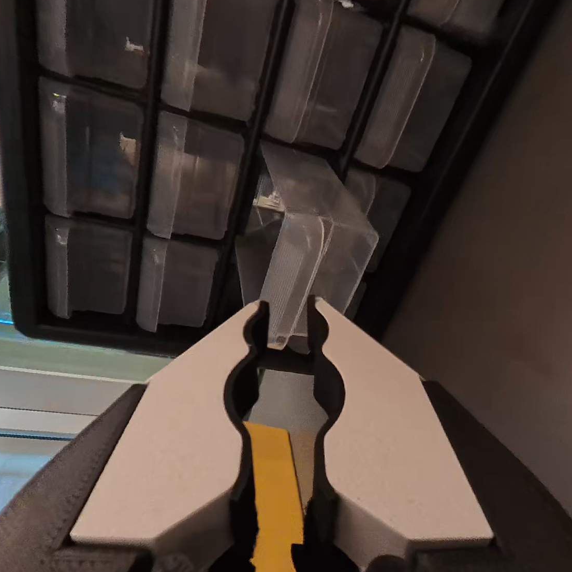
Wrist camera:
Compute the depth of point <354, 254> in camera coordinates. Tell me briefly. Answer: From the viewpoint of this photo, point <354, 254> is 0.157 m away.
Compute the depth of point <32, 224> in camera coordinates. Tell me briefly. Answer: From the viewpoint of this photo, point <32, 224> is 0.204 m away.
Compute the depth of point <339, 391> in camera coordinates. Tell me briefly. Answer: From the viewpoint of this photo, point <339, 391> is 0.091 m away.
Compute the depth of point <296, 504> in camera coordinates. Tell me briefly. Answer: From the viewpoint of this photo, point <296, 504> is 0.340 m away.
